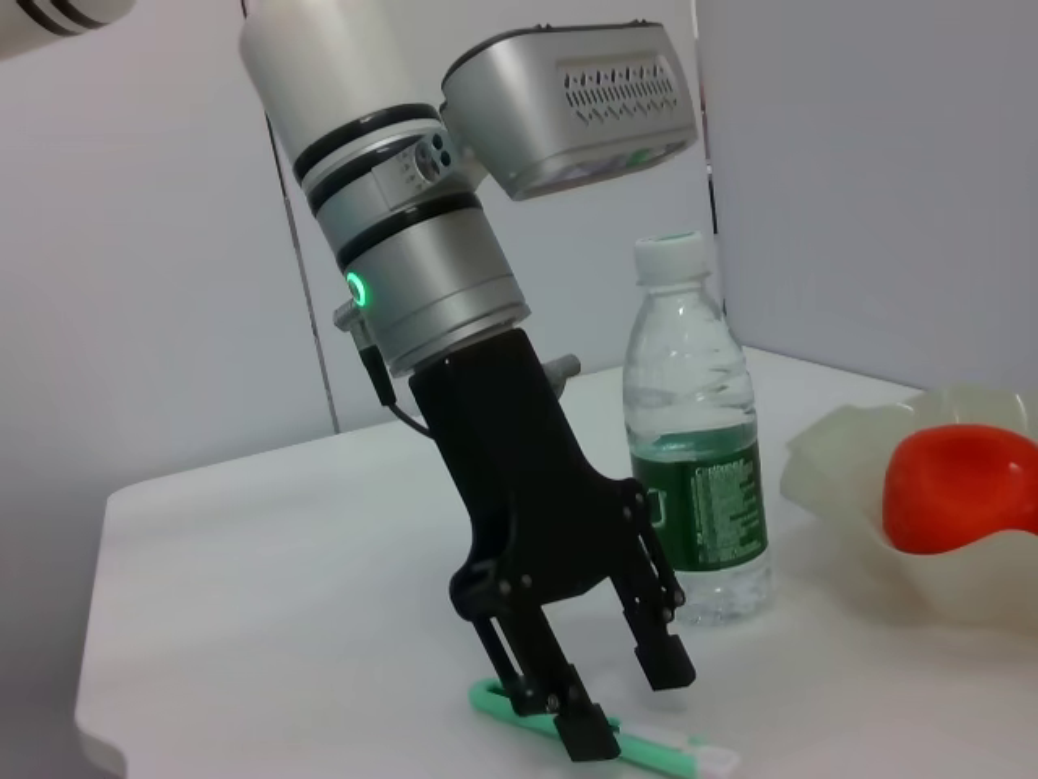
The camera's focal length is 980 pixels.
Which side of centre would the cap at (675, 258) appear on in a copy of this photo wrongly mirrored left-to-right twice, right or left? right
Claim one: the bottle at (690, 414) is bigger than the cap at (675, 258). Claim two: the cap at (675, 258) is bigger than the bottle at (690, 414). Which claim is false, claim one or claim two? claim two
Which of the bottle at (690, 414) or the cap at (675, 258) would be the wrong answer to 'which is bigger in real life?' the cap
